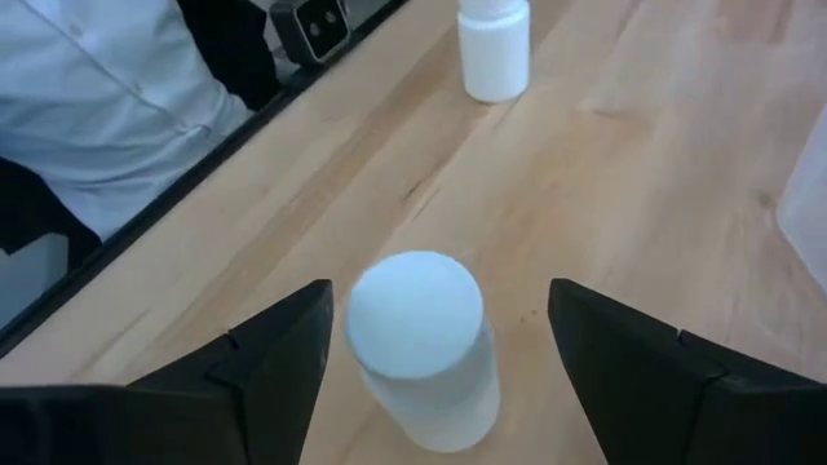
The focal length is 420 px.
To reach the white cap located at column 415, row 311, which vertical direction in the picture must the bottle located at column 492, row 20 travel?
=> Down
So in this frame, is the gripper off to the right or the left of the bottle?
=> Left
In camera depth, does carrying the white cap located at column 415, row 311 to the bottle take it farther from the lens or closer to the lens?
=> Farther
